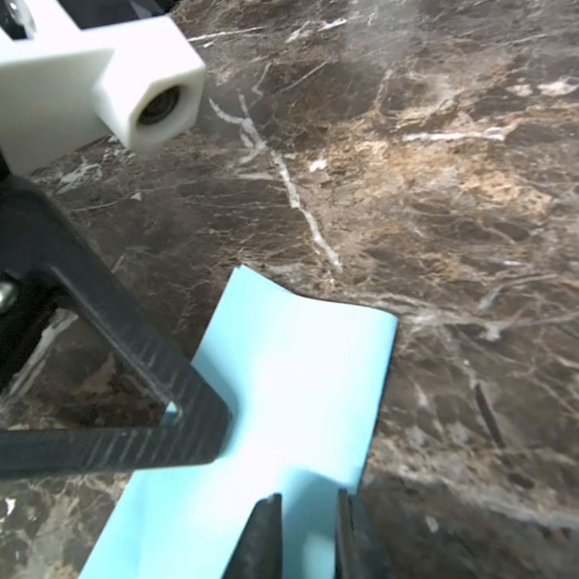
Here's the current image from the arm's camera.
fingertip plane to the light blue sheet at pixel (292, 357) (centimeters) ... 4.4
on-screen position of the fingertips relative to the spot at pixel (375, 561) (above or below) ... above
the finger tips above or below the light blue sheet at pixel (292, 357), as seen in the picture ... below
